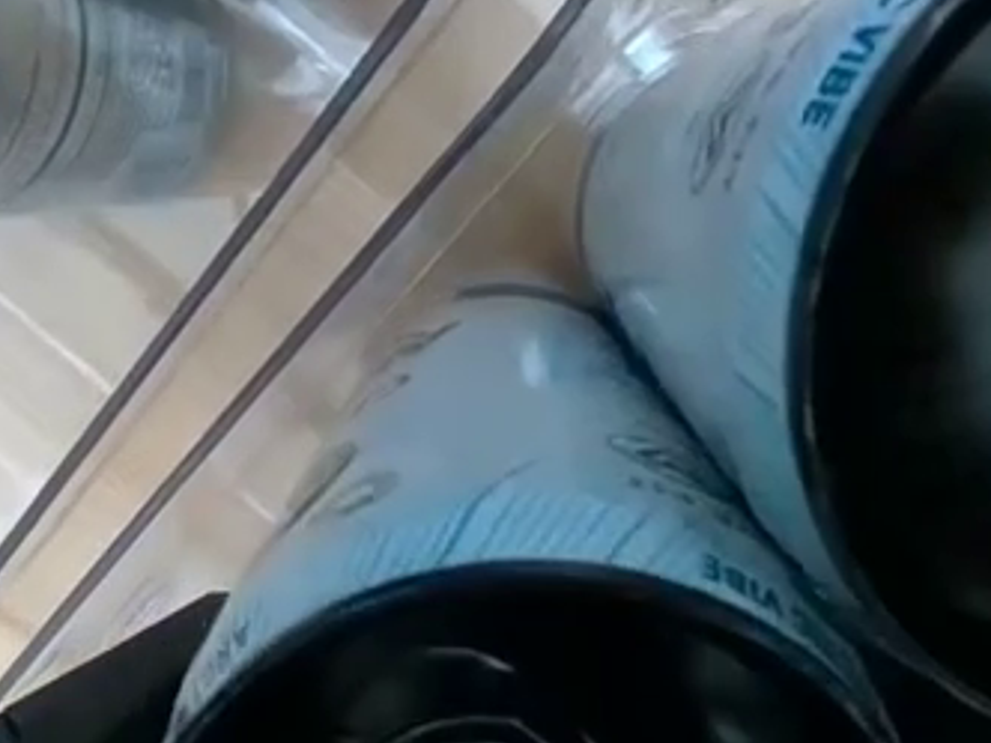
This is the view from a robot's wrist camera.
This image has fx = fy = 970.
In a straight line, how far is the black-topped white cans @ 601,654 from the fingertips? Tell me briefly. About 3.6 cm from the black-topped white cans @ 601,654.
